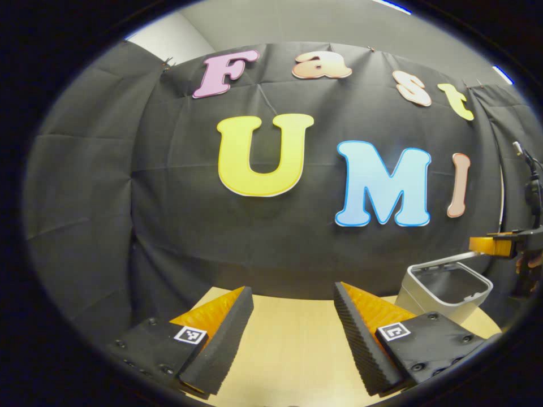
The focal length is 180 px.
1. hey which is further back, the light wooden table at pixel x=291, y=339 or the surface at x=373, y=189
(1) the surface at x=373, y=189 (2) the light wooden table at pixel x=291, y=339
1
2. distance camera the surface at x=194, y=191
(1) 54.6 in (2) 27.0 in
2
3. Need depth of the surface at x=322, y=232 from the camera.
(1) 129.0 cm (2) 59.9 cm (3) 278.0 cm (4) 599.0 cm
2
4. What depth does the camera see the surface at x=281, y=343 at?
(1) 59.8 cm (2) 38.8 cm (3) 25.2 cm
2
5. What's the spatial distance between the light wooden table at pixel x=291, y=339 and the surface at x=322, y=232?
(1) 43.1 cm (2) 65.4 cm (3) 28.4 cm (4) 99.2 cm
1
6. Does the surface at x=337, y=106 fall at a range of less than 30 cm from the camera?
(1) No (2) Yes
1
